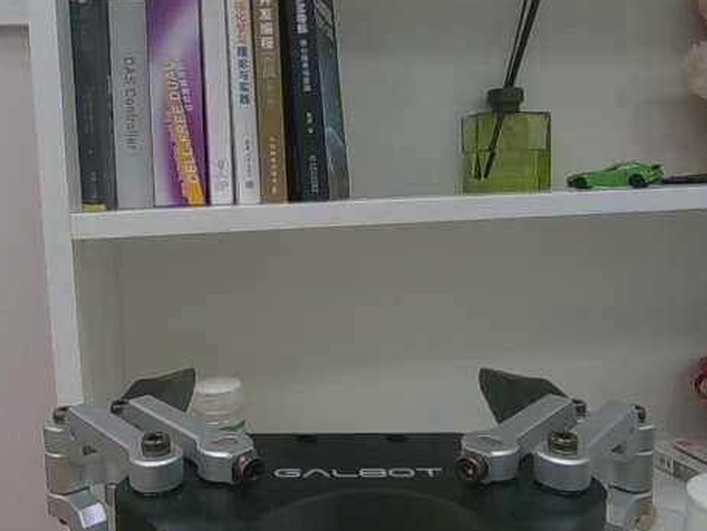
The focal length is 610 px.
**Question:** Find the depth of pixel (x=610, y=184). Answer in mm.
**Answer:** ~579 mm

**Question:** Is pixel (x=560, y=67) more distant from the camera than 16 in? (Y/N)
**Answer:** Y

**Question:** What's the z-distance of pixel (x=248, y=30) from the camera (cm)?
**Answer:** ~46.5 cm

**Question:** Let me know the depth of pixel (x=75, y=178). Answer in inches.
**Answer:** ~16.8 in

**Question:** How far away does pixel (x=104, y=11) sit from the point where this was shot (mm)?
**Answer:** ~453 mm

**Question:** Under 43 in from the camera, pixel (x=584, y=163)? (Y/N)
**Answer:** Y

